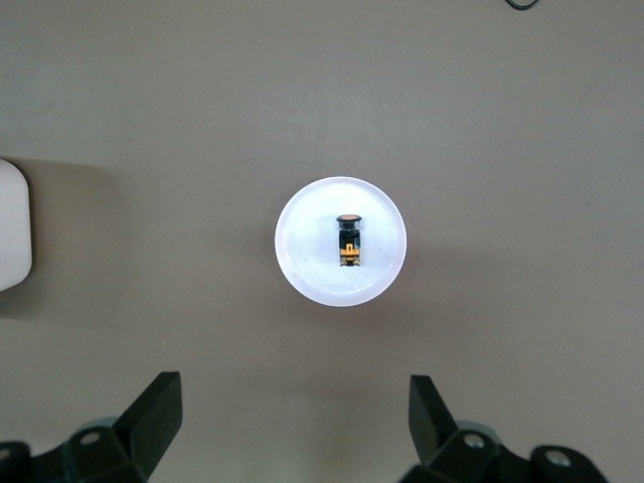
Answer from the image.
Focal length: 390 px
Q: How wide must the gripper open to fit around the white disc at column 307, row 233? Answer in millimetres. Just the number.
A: 185
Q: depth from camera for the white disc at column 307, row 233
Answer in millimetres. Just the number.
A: 564
